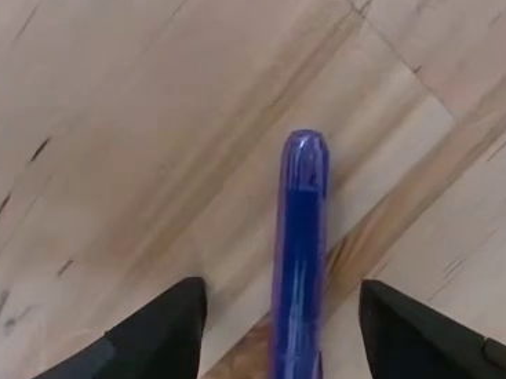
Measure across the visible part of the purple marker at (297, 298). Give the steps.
Physical size ≈ 1.0 cm
Endpoints: (272, 298), (323, 300)
Size in pixels = √((323 − 272)² + (300 − 298)²) = 51 px
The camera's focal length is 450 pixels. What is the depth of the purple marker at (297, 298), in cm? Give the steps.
Depth = focal length × physical size / size in pixels = 450 × 1.0 / 51 = 8.8 cm
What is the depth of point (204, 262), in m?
0.092
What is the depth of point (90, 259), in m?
0.090
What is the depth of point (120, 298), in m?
0.094
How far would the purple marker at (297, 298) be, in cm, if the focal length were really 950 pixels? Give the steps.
Depth = focal length × physical size / size in pixels = 950 × 1.0 / 51 = 18.6 cm
